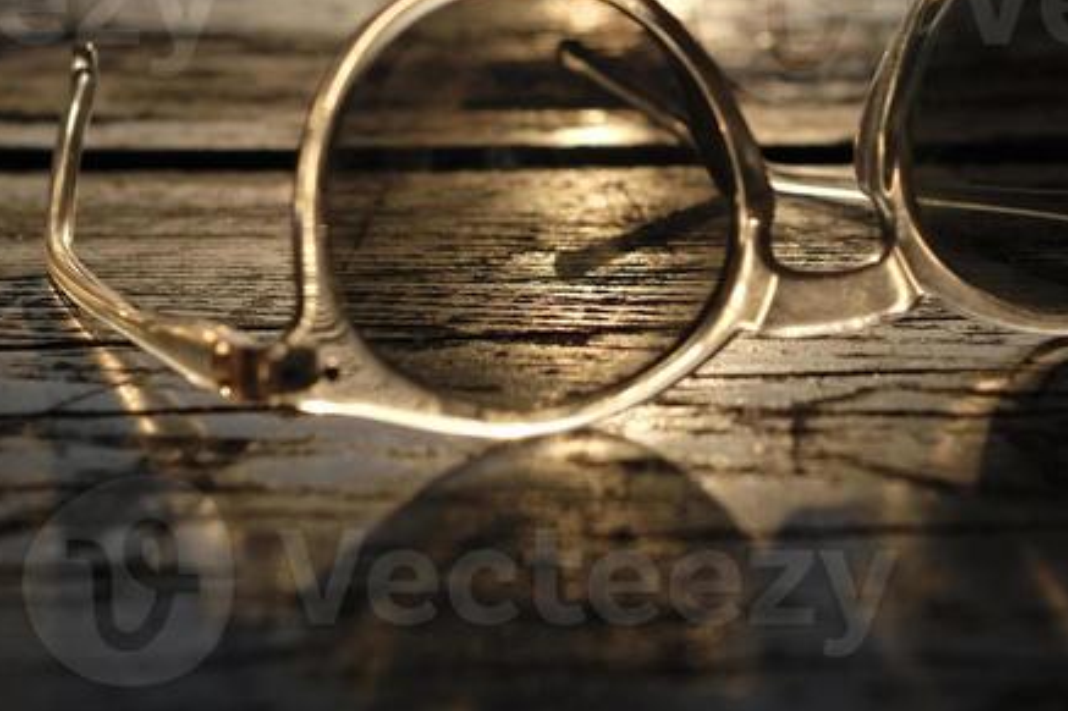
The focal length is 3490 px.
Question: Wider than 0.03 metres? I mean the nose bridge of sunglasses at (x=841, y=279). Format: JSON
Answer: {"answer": false}

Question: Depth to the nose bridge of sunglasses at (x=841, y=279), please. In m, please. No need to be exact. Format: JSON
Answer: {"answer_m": 0.40}

